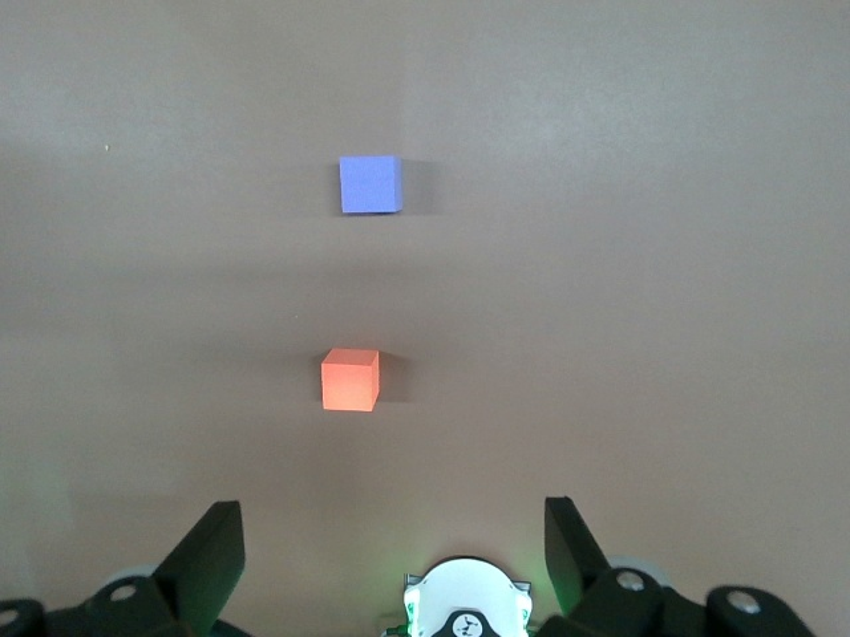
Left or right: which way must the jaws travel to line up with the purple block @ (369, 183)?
left
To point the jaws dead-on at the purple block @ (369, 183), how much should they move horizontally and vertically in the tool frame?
left by 4.9 cm and up by 16.2 cm
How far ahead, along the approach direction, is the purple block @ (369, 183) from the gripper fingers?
around 41.7 cm
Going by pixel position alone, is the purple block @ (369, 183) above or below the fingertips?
above
